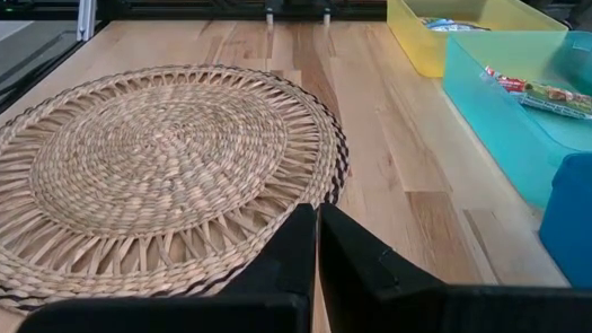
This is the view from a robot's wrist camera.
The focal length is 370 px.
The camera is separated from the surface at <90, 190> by 31.1 cm.
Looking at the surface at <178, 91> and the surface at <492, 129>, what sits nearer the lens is the surface at <492, 129>.
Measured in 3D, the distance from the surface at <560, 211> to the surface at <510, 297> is 27.4 cm.
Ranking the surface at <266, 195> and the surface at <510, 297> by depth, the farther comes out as the surface at <266, 195>.
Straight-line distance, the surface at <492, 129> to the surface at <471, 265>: 15.3 cm.
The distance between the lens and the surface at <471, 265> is 26.6 cm.
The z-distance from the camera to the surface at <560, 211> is 25.7 cm.
